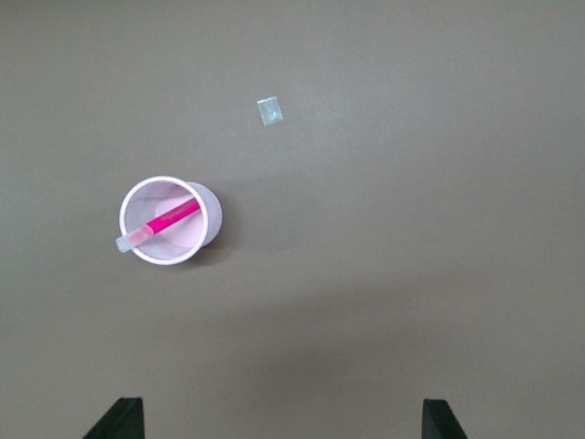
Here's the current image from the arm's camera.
1. For the log: distance between the point at (146, 41) and the small scrap at (270, 112)? Use inches. Digits only.
6.5
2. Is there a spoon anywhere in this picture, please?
No, there is no spoon in the picture.
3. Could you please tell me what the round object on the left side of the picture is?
A white cup
4. Tell me how far it is between the point at (397, 119) and the point at (296, 111). Use inches. Digits only.
4.7
5. how far the point at (581, 186) from the point at (128, 241)
Use inches. Digits only.
20.6
6. please estimate depth for the point at (146, 41)
Use inches. Digits only.
22.1
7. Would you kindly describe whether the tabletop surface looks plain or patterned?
Plain, with no bold pattern
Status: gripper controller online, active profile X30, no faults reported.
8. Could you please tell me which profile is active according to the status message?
The active profile is X30.
